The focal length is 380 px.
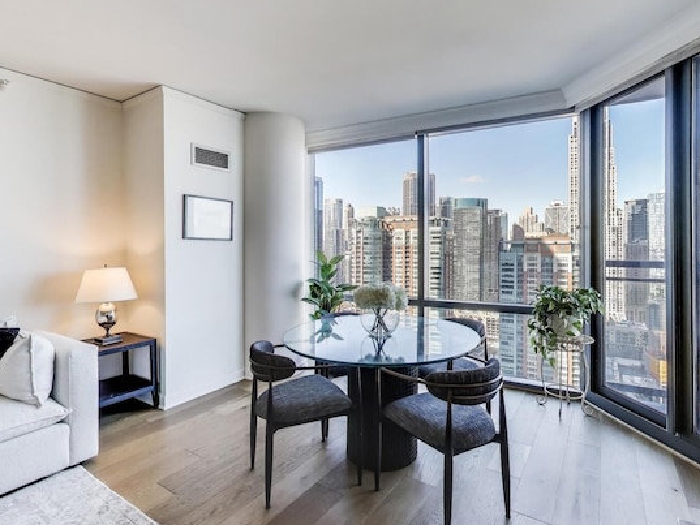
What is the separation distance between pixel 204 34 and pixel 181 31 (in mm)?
127

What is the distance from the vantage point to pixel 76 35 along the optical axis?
97.7 inches

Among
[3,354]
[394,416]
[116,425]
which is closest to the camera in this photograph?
[394,416]

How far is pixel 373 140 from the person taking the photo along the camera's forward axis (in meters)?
4.08

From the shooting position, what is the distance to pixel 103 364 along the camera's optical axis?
3413 mm

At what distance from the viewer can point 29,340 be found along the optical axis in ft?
7.57

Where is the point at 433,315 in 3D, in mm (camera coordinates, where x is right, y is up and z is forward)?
(859, -546, 3843)

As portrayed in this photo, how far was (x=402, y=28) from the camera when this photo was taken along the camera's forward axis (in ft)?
7.64

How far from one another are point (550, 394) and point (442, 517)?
1942 mm

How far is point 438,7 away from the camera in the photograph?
6.95 feet

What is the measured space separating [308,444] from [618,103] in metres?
3.37

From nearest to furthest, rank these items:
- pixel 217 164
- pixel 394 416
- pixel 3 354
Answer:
pixel 394 416 < pixel 3 354 < pixel 217 164

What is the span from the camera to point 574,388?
318 centimetres

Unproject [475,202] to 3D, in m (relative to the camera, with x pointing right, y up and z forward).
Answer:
(1.21, 0.58, 3.61)

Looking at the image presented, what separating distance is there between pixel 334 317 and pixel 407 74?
201 centimetres

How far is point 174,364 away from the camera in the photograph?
332cm

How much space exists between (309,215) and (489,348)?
2472 millimetres

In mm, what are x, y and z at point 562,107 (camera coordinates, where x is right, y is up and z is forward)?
(1800, 1310, 3130)

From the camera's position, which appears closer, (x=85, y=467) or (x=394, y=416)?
(x=394, y=416)

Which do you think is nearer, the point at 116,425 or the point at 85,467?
the point at 85,467

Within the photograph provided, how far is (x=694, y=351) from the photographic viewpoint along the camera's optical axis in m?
2.22

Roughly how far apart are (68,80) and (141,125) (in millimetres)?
550

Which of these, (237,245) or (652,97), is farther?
(237,245)
